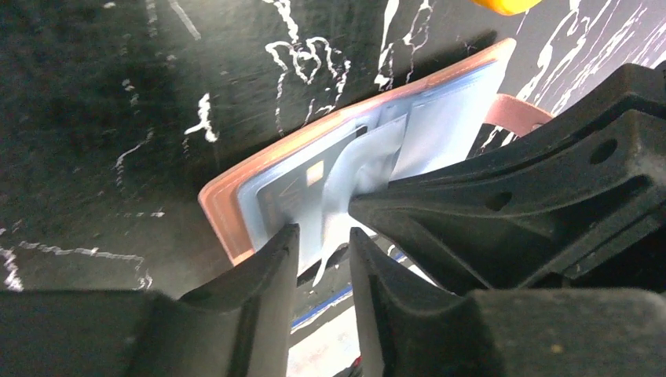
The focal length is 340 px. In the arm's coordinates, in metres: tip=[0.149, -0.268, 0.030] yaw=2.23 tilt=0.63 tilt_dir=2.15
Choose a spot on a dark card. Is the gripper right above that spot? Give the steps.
Dark card: pixel (294, 192)
Where the gripper would land: (308, 216)
Gap right in the image ≈ -0.005 m
Gap up in the image ≈ 0.021 m
Image right, in the arm's axes = (cos(yaw), sin(yaw)) = (cos(2.23), sin(2.23)) = (-0.612, 0.790)
Image up, in the arm's axes = (-sin(yaw), cos(yaw)) = (-0.790, -0.612)
Move = gap right × image right + gap up × image up = -0.005 × (-0.612, 0.790) + 0.021 × (-0.790, -0.612) = (-0.014, -0.017) m
Goal = tip + move = (0.149, -0.268) + (-0.014, -0.017) = (0.135, -0.285) m
Length of the move = √((-0.014)² + (-0.017)²) = 0.022 m
Lined up (within 0.02 m)? 0.022 ≥ 0.02, so no
